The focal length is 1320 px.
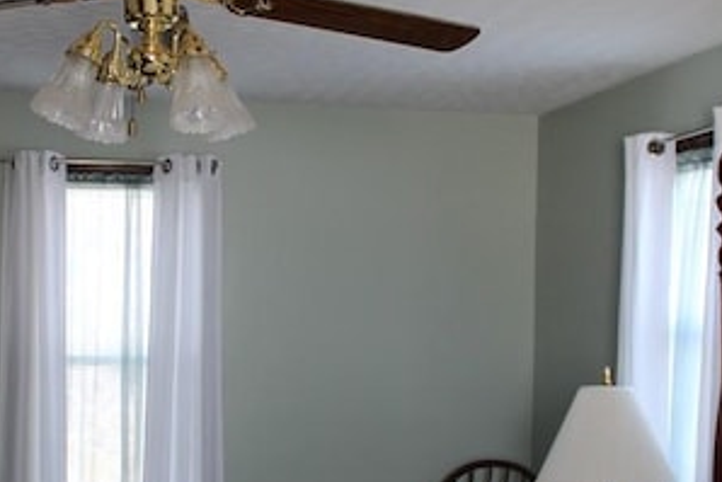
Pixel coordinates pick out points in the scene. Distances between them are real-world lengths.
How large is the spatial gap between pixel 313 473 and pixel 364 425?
0.28 metres

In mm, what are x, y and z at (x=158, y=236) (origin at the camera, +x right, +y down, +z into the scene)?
(-768, -19, 4999)

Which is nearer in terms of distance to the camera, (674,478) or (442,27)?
(442,27)

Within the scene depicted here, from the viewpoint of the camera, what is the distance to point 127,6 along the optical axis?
2438mm

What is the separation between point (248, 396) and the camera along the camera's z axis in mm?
5216

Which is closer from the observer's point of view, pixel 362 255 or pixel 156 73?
pixel 156 73

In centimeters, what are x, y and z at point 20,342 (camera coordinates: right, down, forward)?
(-127, 38, 483)

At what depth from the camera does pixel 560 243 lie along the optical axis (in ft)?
17.3

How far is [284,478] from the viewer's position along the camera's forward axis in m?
5.23

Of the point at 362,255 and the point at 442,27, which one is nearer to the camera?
the point at 442,27

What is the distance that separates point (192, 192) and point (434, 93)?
3.22 feet

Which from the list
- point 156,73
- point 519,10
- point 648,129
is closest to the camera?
point 156,73

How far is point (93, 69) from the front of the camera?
101 inches

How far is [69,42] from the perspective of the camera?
13.3 ft

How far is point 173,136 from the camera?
16.8 feet

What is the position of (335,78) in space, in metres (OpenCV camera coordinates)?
(-0.09, -0.57, 4.75)

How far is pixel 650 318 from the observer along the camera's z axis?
170 inches

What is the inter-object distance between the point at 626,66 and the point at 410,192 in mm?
1215

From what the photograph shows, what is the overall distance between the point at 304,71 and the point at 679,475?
5.99 ft

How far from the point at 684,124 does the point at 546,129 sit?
117cm

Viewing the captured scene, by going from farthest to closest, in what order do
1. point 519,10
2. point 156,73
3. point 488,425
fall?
point 488,425 > point 519,10 > point 156,73

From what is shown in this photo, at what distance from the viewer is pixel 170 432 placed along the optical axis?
4948 mm

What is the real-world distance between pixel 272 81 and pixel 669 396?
1.76 metres
